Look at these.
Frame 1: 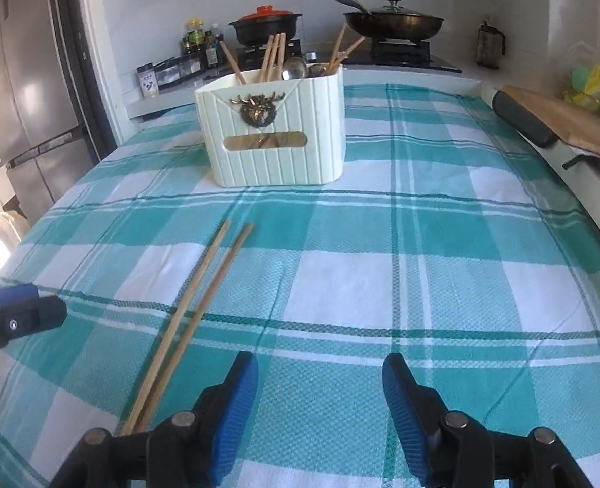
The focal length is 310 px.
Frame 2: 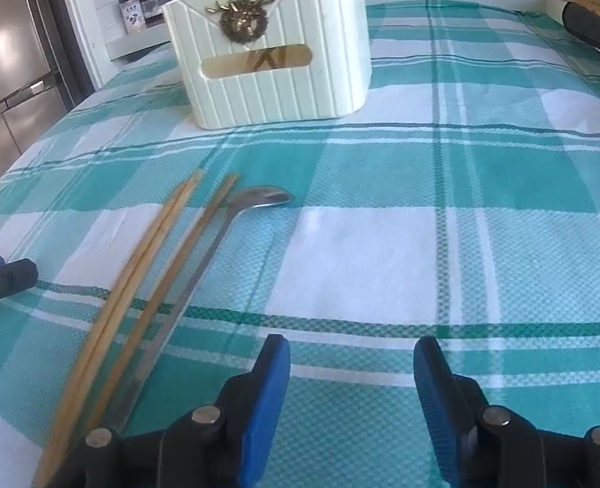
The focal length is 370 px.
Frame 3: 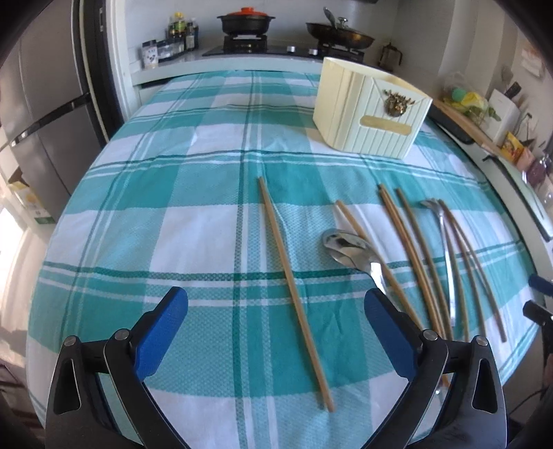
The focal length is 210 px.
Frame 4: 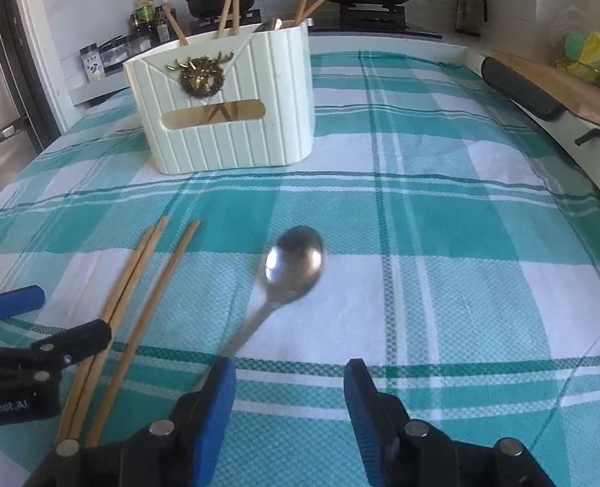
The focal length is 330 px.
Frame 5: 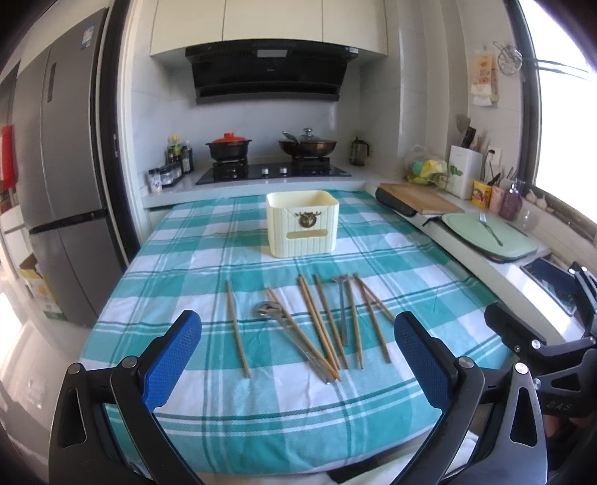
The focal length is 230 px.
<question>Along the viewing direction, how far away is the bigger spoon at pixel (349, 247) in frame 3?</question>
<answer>19.4 centimetres</answer>
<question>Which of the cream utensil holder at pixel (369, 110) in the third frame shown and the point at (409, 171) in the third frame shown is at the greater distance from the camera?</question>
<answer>the point at (409, 171) in the third frame shown</answer>
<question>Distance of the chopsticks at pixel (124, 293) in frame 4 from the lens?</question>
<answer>19.2 centimetres</answer>
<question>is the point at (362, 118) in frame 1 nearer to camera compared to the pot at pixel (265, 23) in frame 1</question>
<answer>yes</answer>
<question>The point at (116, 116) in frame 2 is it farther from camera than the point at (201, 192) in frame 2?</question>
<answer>yes</answer>
